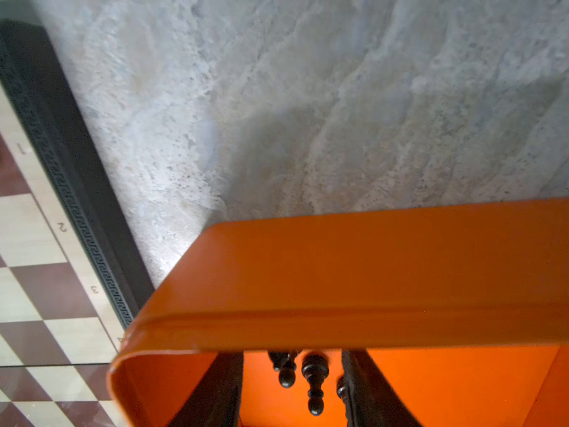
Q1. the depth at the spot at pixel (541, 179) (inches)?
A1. 3.6

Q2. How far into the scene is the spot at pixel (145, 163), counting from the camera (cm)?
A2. 10.5

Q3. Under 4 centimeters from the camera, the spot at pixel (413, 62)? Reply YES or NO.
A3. NO

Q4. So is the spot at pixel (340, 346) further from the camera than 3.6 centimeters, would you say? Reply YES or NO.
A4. YES

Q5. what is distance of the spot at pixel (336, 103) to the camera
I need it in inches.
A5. 3.5

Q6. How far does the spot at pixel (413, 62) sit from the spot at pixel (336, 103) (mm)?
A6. 28

